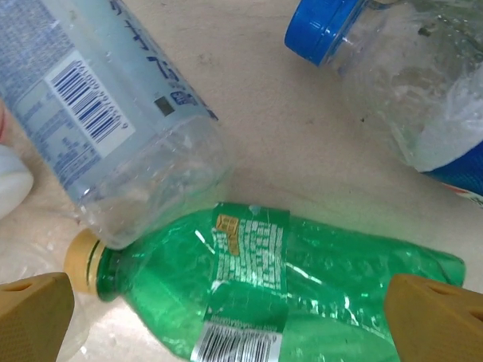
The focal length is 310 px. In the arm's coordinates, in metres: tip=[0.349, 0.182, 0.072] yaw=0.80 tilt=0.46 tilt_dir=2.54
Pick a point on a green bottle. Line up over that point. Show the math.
Green bottle: at (245, 286)
Spot straight below the gripper: (235, 260)
Gap right in the image ≈ 0.003 m
Gap up in the image ≈ -0.009 m
Image right, in the arm's axes = (cos(yaw), sin(yaw)) = (cos(0.80), sin(0.80)) = (0.697, 0.717)
Image up, in the arm's axes = (-sin(yaw), cos(yaw)) = (-0.717, 0.697)
Move = gap right · image right + gap up · image up = 0.003 · (0.697, 0.717) + (-0.009) · (-0.717, 0.697) = (0.009, -0.004) m
New position = tip + move = (0.349, 0.182) + (0.009, -0.004) = (0.358, 0.178) m
Length of the move = √(0.009² + (-0.004)²) = 0.010 m
Lined up before the move (within 0.02 m)? 0.010 < 0.02, so yes
